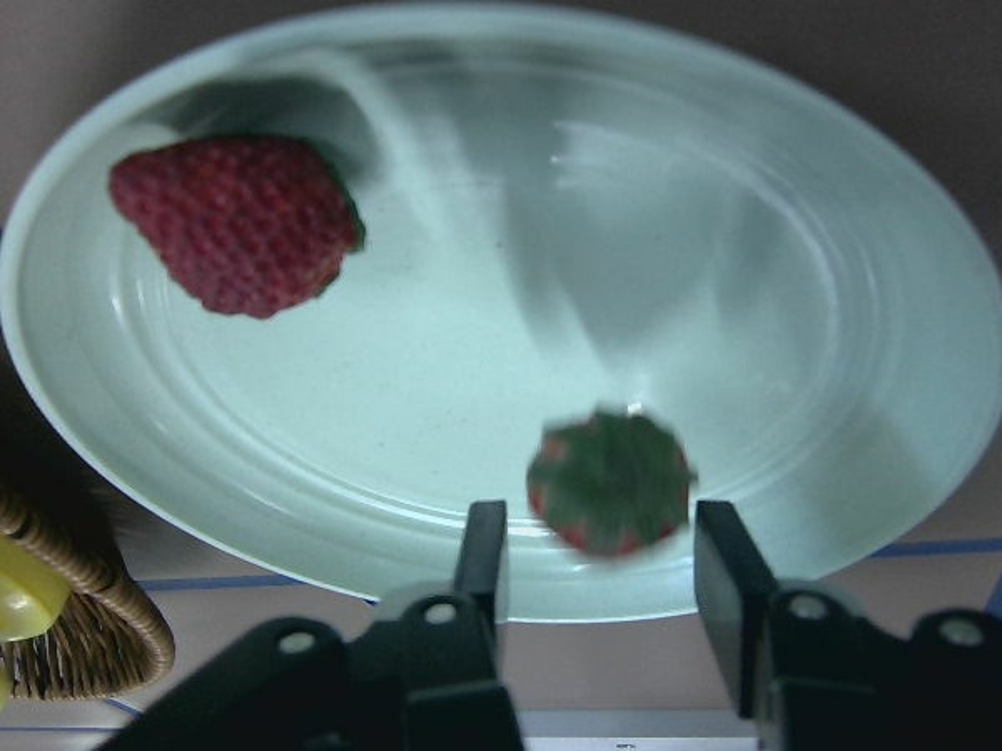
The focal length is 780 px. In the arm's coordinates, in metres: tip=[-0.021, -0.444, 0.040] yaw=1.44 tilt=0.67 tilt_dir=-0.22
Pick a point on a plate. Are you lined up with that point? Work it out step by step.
Plate: at (622, 217)
Where the gripper would land if lowered vertically: (603, 538)
Offset right in the picture ≈ 0.001 m
Offset up in the picture ≈ 0.055 m
Picture right, in the arm's axes = (cos(yaw), sin(yaw)) = (cos(1.44), sin(1.44)) = (0.130, 0.991)
Picture up, in the arm's axes = (-sin(yaw), cos(yaw)) = (-0.991, 0.130)
Move = offset right * picture right + offset up * picture up = 0.001 * (0.130, 0.991) + 0.055 * (-0.991, 0.130) = (-0.054, 0.008) m
Target = tip + move = (-0.021, -0.444) + (-0.054, 0.008) = (-0.075, -0.436) m
Distance to move = sqrt((-0.054)^2 + 0.008^2) = 0.055 m
Lined up (within 0.02 m)? 0.055 >= 0.02, so no
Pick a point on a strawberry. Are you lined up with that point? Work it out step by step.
Strawberry: at (251, 221)
Where the gripper would land if lowered vertically: (603, 538)
Offset right in the picture ≈ -0.055 m
Offset up in the picture ≈ 0.071 m
Picture right, in the arm's axes = (cos(yaw), sin(yaw)) = (cos(1.44), sin(1.44)) = (0.130, 0.991)
Picture up, in the arm's axes = (-sin(yaw), cos(yaw)) = (-0.991, 0.130)
Move = offset right * picture right + offset up * picture up = -0.055 * (0.130, 0.991) + 0.071 * (-0.991, 0.130) = (-0.078, -0.045) m
Target = tip + move = (-0.021, -0.444) + (-0.078, -0.045) = (-0.099, -0.489) m
Distance to move = sqrt((-0.078)^2 + (-0.045)^2) = 0.090 m
Lined up (within 0.02 m)? 0.090 >= 0.02, so no
